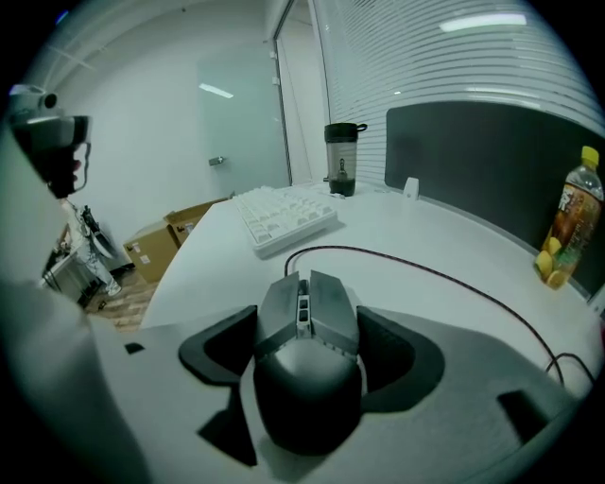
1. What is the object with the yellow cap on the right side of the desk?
It is a plastic drink bottle.
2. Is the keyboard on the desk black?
No, the keyboard is white.
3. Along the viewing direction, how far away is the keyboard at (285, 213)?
I'd estimate 0.23 metres.
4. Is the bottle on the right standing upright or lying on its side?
The bottle is standing upright.
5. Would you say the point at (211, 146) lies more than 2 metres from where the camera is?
no
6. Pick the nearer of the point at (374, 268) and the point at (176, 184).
The point at (374, 268), it seems.
